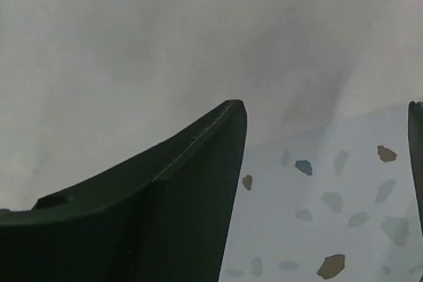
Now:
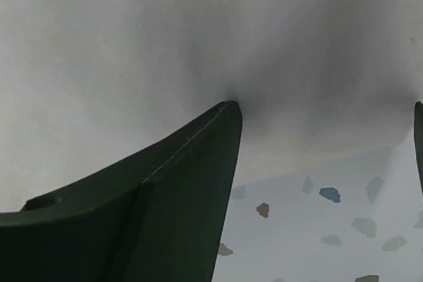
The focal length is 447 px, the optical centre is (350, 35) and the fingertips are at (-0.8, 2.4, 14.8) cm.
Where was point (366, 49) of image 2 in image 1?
[335, 33]
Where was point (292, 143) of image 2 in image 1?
[273, 114]
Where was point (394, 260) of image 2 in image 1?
[358, 238]
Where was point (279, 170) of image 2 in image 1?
[262, 142]
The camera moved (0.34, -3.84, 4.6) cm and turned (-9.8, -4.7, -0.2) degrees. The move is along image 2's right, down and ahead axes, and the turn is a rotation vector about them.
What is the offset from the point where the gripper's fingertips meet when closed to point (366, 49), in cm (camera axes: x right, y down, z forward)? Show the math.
In image 1: (335, 33)
Lens distortion: small
Corrected for the turn = (335, 33) rotated by (9.8, 4.7, 0.2) degrees = (372, -44)
Parallax in y = -44 - 49 = -93 px
Pixels from centre = -44 - 35 = -79 px
Depth = (focal length * move down - pixels from centre * move ahead) / parallax = (447 * (-3.84) - (-79) * 4.6) / (-93) = (-1716.48 - (-363.4)) / (-93) = -1353.08 / (-93) = 14.5 cm
Right of the camera = (x - centre x) * depth / focal length = (366 - 350) * 14.5 / 447 = 0.5 cm
Down from the camera = (y - centre y) * depth / focal length = (49 - 35) * 14.5 / 447 = 0.5 cm
From the fingertips = (right, down, depth) - fingertips = (0.5, 0.5, 14.5) - (-0.8, 2.4, 14.8) = (1.3, -1.9, -0.3) cm
If I closed now, would that point be between the fingertips? maybe
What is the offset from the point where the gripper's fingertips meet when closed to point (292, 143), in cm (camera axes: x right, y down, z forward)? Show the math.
In image 1: (273, 114)
Lens distortion: small
Corrected for the turn = (273, 114) rotated by (9.8, 4.7, 0.2) degrees = (311, 36)
Parallax in y = 36 - 143 = -107 px
Pixels from centre = 36 - 35 = 1 px
Depth = (focal length * move down - pixels from centre * move ahead) / parallax = (447 * (-3.84) - 1 * 4.6) / (-107) = (-1716.48 - 4.6) / (-107) = -1721.08 / (-107) = 16.1 cm
Right of the camera = (x - centre x) * depth / focal length = (292 - 350) * 16.1 / 447 = -2.1 cm
Down from the camera = (y - centre y) * depth / focal length = (143 - 35) * 16.1 / 447 = 3.9 cm
From the fingertips = (right, down, depth) - fingertips = (-2.1, 3.9, 16.1) - (-0.8, 2.4, 14.8) = (-1.3, 1.5, 1.3) cm
If I closed now, would that point be between the fingertips? no
